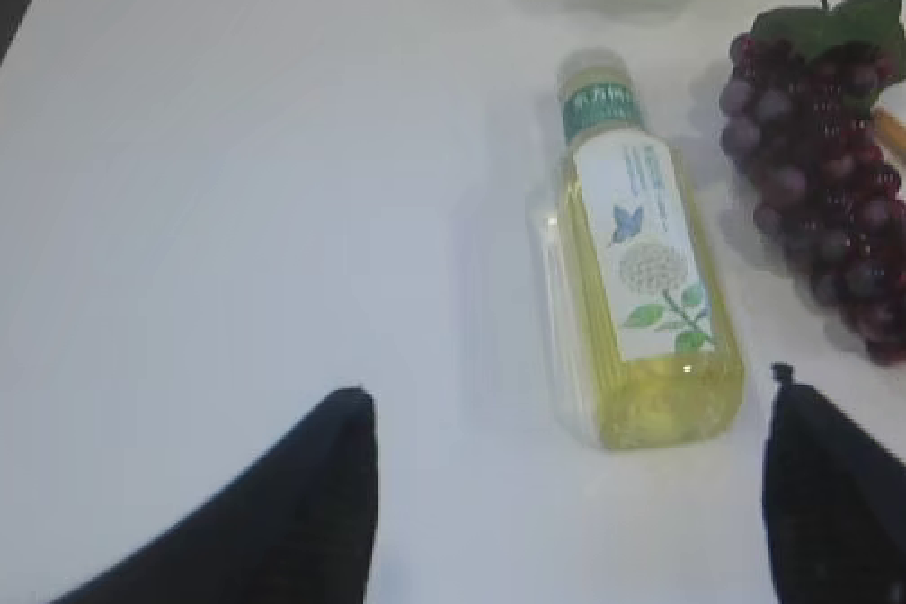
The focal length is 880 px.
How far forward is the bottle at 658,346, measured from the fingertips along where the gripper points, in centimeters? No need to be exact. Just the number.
20
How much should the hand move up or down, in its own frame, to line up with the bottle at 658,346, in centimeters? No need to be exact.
10 down
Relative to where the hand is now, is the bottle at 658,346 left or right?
right
